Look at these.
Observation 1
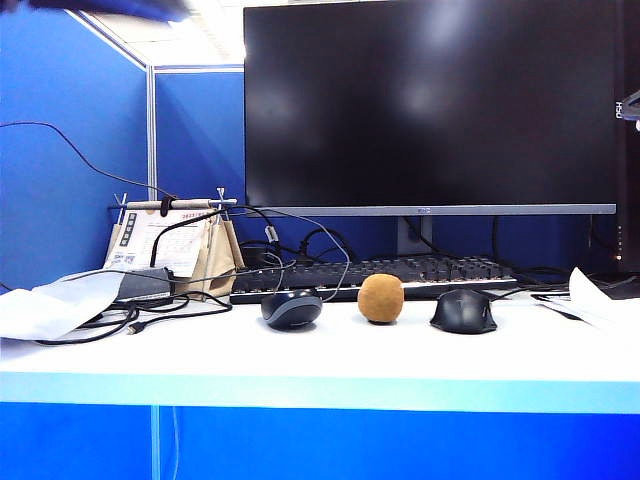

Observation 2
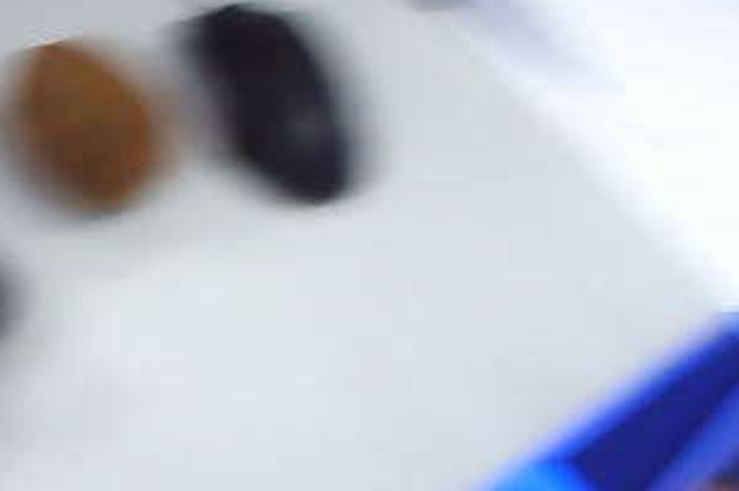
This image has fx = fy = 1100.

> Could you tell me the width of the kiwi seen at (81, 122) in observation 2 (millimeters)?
67
